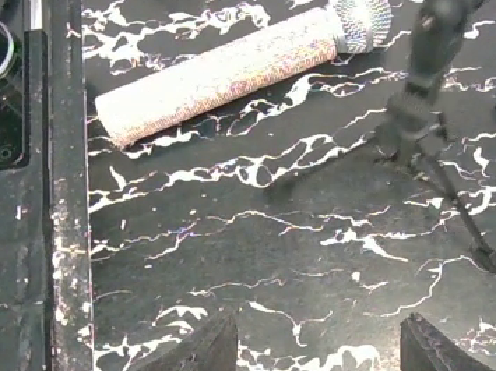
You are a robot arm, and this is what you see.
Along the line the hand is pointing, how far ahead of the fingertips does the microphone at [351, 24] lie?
30.7cm
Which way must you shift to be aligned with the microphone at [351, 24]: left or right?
right
